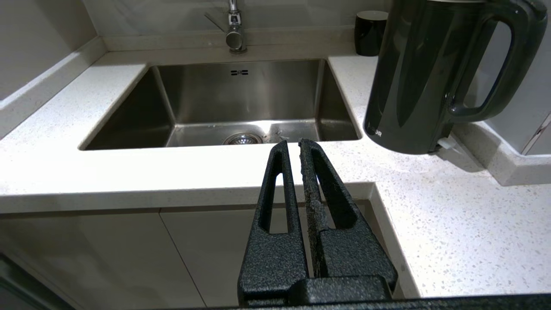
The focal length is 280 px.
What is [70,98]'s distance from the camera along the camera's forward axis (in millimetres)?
621

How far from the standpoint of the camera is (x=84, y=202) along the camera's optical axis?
418 mm

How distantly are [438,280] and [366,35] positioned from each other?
0.612 metres

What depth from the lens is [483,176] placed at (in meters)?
0.411

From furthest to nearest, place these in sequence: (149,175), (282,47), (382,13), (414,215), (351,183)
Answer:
(282,47)
(382,13)
(149,175)
(351,183)
(414,215)

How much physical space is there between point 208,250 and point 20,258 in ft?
1.169

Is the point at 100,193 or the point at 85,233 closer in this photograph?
the point at 100,193

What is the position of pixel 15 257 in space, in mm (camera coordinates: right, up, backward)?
(-490, -190, -519)

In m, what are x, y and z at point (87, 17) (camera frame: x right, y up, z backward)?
(-0.524, 0.385, -0.764)

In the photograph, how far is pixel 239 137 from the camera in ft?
2.747

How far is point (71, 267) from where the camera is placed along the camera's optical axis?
55.2 cm

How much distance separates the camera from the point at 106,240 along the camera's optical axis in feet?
1.622

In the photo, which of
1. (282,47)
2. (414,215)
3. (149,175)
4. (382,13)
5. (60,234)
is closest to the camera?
(414,215)

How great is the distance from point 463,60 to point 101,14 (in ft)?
2.912

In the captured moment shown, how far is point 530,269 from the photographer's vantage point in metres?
0.303

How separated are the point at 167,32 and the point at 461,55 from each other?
2.496 ft

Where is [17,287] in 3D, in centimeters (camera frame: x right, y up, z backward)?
(-50.3, -25.7, -53.9)

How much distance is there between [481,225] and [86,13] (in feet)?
3.314

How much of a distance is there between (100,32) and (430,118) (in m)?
0.894

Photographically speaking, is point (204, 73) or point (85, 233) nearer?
point (85, 233)

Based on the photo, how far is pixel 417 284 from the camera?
11.42 inches

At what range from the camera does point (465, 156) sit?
0.443m

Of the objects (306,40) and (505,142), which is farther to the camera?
(306,40)
